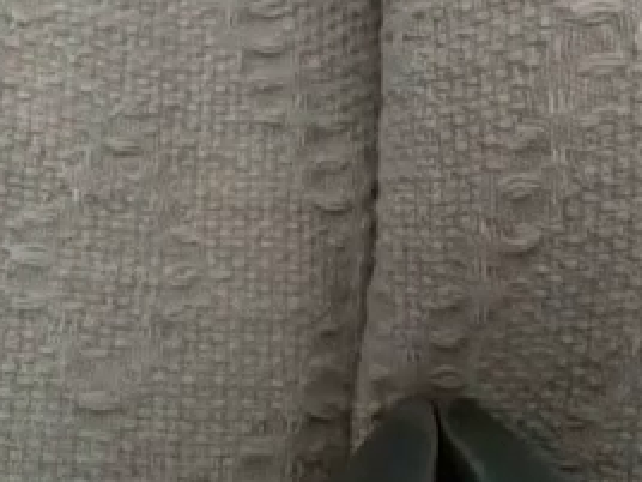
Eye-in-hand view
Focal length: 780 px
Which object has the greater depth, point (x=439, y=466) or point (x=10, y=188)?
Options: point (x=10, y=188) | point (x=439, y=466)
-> point (x=10, y=188)
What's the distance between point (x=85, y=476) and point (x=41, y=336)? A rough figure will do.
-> 21 millimeters
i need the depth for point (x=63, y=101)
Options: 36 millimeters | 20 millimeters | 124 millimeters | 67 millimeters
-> 124 millimeters
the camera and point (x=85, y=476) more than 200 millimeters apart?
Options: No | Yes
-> No
